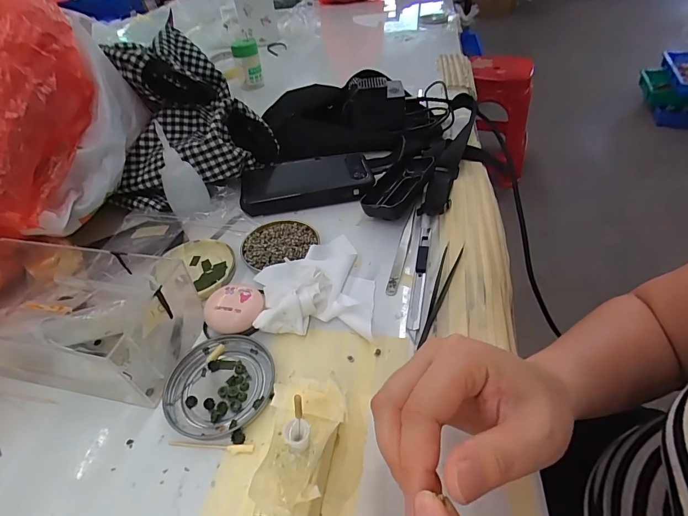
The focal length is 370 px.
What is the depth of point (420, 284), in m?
0.344
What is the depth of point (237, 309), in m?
0.307
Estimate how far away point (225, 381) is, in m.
0.276
